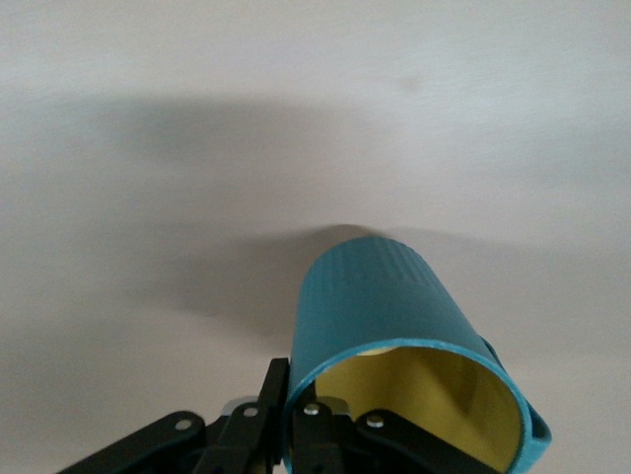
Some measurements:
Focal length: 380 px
Order point (x=20, y=207) and point (x=170, y=48) by distance to the camera: which is closest? Tell me briefly.
Answer:
Between point (x=20, y=207) and point (x=170, y=48), the lens is nearest to point (x=170, y=48).
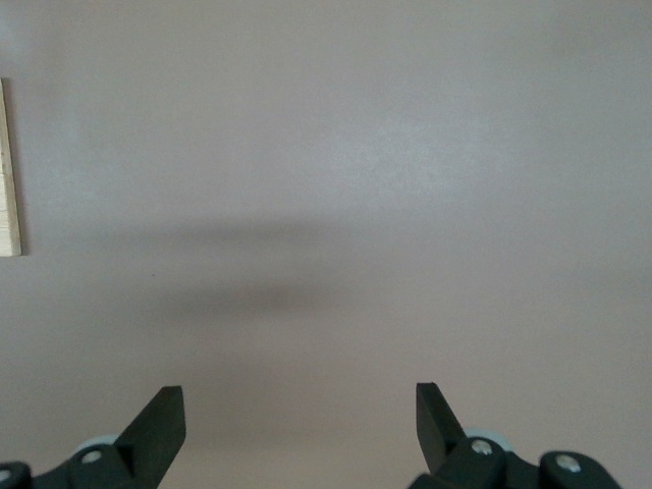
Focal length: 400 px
Order point (x=118, y=421) and point (x=455, y=21) by distance to the camera: which is closest? Tell me briefly.
Answer:
Between point (x=118, y=421) and point (x=455, y=21), the lens is nearest to point (x=455, y=21).
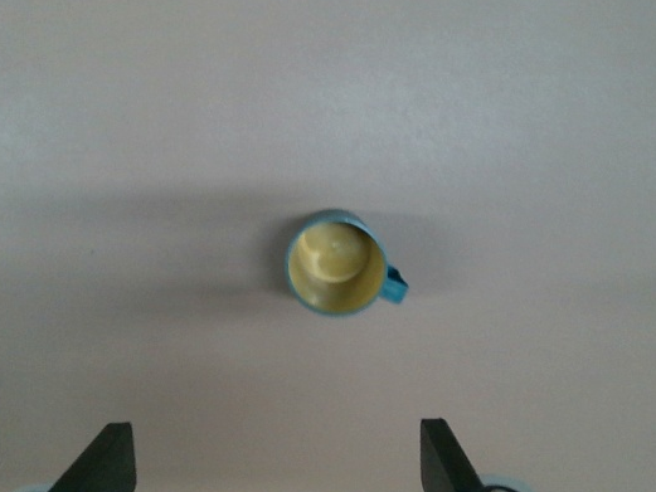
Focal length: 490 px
Order point (x=310, y=415) and point (x=361, y=15) by distance to the camera: which is closest? Tell me briefly.
Answer:
Between point (x=310, y=415) and point (x=361, y=15), the lens is nearest to point (x=361, y=15).
